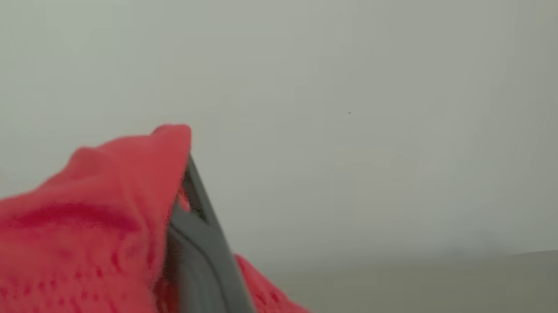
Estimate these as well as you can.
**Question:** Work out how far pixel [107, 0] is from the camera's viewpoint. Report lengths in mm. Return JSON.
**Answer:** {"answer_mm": 509}

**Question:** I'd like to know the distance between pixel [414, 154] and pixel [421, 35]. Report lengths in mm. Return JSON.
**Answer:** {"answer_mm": 203}

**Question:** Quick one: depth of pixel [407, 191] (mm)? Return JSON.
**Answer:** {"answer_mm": 852}

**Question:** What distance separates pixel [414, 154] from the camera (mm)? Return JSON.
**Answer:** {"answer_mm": 829}

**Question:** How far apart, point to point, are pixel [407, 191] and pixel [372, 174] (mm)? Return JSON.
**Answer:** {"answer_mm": 87}

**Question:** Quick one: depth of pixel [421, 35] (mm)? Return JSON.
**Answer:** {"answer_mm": 747}

